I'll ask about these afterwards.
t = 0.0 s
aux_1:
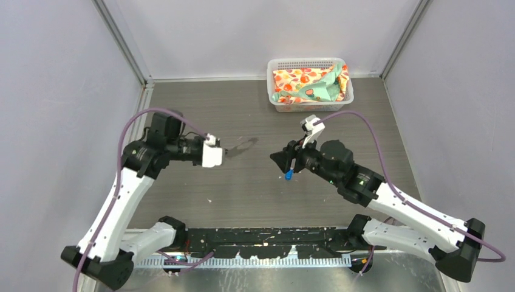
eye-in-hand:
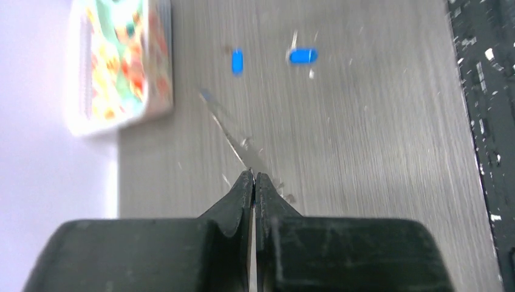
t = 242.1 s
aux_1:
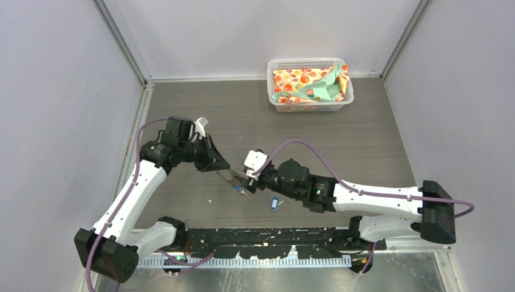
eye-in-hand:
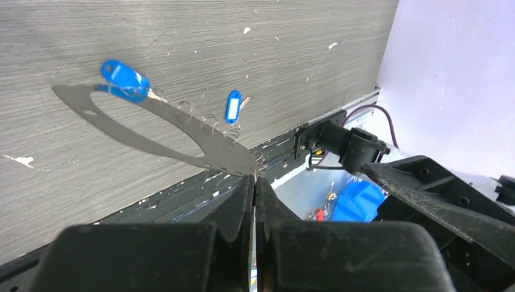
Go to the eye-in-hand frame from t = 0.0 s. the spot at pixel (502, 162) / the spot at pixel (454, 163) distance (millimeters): 46
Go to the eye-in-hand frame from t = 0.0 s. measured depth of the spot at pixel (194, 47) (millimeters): 569
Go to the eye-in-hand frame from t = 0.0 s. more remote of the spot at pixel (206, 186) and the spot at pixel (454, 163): spot at pixel (206, 186)
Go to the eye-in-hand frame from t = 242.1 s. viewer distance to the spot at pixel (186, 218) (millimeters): 406
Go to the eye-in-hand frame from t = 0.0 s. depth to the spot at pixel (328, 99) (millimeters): 413
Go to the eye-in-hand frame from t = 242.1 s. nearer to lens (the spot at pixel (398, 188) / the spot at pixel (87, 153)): spot at pixel (398, 188)
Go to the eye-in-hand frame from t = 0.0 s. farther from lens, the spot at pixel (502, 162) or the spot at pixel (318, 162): spot at pixel (318, 162)
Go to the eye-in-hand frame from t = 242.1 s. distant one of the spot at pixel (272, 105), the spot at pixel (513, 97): spot at pixel (513, 97)
